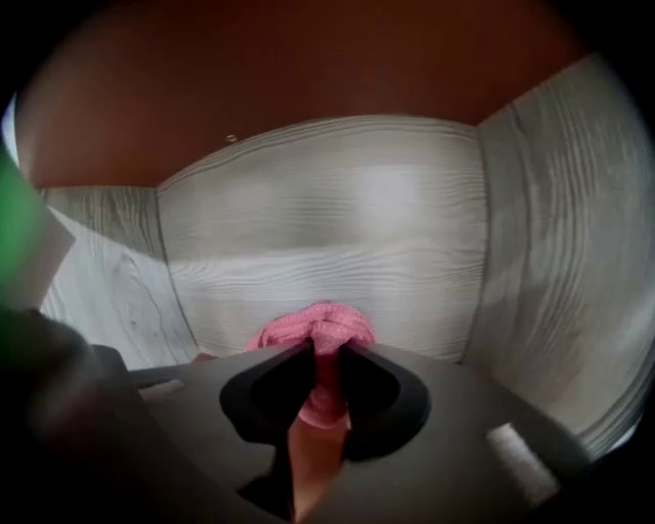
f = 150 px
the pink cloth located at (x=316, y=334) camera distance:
98 mm.
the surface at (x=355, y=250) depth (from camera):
103 mm.
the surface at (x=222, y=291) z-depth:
123 mm.
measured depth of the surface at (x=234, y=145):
89 mm.
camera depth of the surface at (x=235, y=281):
119 mm.
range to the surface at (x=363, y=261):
104 mm.
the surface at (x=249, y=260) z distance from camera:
113 mm.
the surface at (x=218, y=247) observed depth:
113 mm.
